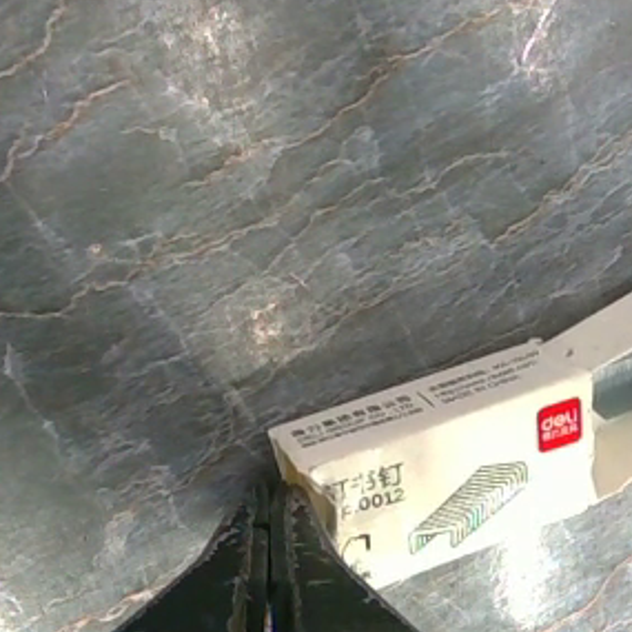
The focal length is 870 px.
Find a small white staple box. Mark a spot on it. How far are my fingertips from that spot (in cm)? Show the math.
Where the fingertips would meet: at (269, 512), depth ≈ 14.9 cm
Small white staple box: at (424, 473), depth ≈ 13.9 cm
Ahead = object depth − fingertip depth = 13.9 − 14.9 = -1.0 cm
Right of the fingertips ≈ 2.5 cm
Down from the fingertips ≈ -0.7 cm
Total distance = √(ahead² + right² + down²) = √((-1.0)² + 2.5² + (-0.7)²) = 2.8 cm
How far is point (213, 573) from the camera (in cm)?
10.7
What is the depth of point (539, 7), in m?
0.13
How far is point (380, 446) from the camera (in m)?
0.13
